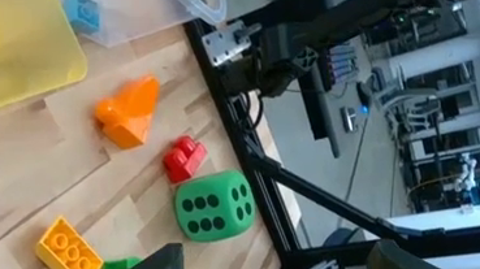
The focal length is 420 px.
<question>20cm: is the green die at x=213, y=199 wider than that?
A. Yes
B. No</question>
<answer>B</answer>
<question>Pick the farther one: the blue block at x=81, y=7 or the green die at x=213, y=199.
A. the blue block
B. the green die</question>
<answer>B</answer>
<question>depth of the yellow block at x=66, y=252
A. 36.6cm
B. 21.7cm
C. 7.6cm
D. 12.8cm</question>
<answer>A</answer>
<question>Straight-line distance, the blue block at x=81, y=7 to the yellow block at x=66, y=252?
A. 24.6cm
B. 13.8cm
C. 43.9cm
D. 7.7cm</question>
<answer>A</answer>
